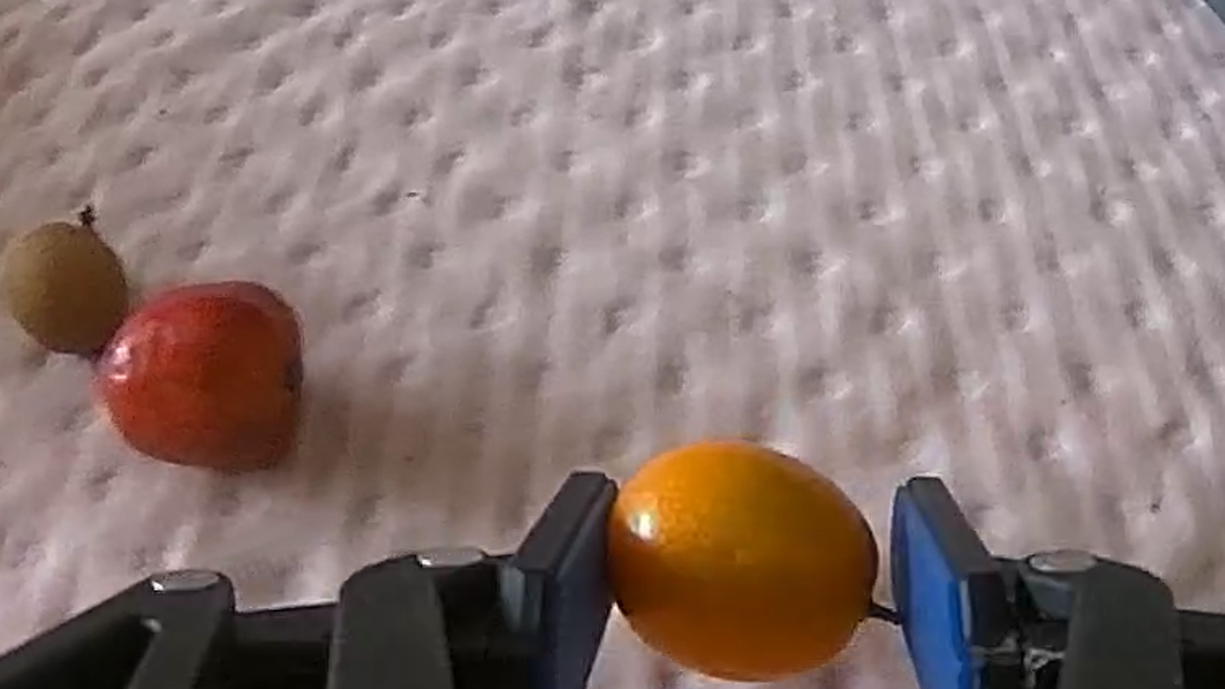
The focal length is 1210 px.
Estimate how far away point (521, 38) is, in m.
0.294
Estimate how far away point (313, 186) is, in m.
0.249
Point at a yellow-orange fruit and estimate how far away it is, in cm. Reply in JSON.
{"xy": [741, 560], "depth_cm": 13.5}
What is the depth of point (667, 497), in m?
0.139
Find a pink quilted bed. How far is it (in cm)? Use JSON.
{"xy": [597, 49], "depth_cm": 29.0}
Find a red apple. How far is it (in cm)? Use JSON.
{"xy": [204, 374], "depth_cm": 17.9}
